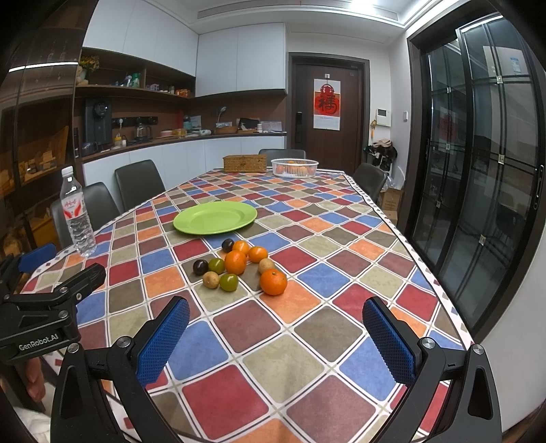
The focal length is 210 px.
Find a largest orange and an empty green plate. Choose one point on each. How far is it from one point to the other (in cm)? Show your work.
Largest orange: at (273, 281), depth ≈ 29.0 cm
Empty green plate: at (214, 217), depth ≈ 55.7 cm
Offset across the image ≈ 20.0 cm
Depth offset = 55.7 − 29.0 = 26.7 cm
Total distance = √(offset across the image² + depth offset²) = √(20.0² + 26.7²) = 33.4 cm
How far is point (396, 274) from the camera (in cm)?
33.8
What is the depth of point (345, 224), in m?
0.538
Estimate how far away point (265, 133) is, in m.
2.041
